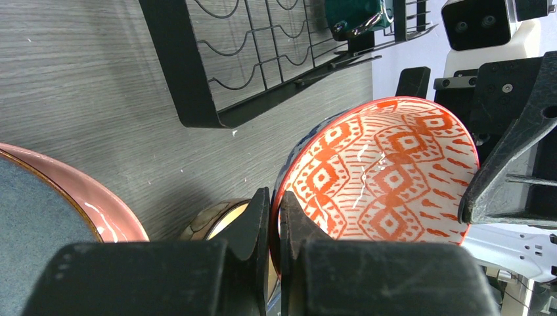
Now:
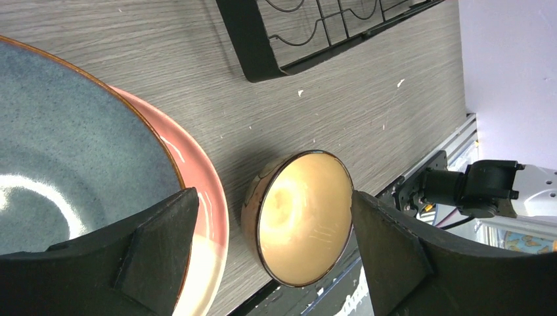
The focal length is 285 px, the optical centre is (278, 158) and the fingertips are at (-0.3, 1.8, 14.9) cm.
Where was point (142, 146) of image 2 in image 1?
[59, 222]
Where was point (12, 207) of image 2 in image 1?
out of view
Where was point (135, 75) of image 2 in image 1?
[46, 117]
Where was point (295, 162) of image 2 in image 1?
[231, 214]
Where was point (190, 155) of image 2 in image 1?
[113, 215]
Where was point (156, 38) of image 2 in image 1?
[76, 74]
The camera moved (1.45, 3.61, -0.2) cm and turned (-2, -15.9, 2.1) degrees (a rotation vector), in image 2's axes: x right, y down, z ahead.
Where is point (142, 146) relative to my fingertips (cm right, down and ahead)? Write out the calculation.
Same point in image 1: (59, 222)
Lens distortion: small
With the camera's turn undone = (59, 222) rotated by (2, 15.9, -2.1) degrees = (168, 209)
Parallax in y = 209 − 146 = 63 px
Pixels from centre = 209 − 158 = 51 px
Depth = (focal length × move down − pixels from centre × move ahead) / parallax = (285 × 3.61 − 51 × (-0.2)) / 63 = (1028.85 − (-10.2)) / 63 = 1039.05 / 63 = 16.5 cm
Right of the camera = (x − centre x) × depth / focal length = (142 − 278) × 16.5 / 285 = -7.9 cm
Down from the camera = (y − centre y) × depth / focal length = (146 − 158) × 16.5 / 285 = -0.7 cm
From the fingertips = (right, down, depth) − fingertips = (-7.9, -0.7, 16.5) − (-0.3, 1.8, 14.9) = (-7.6, -2.5, 1.6) cm
Would the fingertips close on that exact spot? no
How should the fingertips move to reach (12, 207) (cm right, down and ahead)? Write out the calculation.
Same point in image 1: out of view, so can't triangulate
Depth by eye ≈ 14.5 cm
Right of the camera ≈ -13.8 cm
Down from the camera ≈ 2.5 cm
From the fingertips = (right, down, depth) − fingertips = (-13.8, 2.5, 14.5) − (-0.3, 1.8, 14.9) = (-13.5, 0.7, -0.4) cm
Would the fingertips close on that exact spot? no
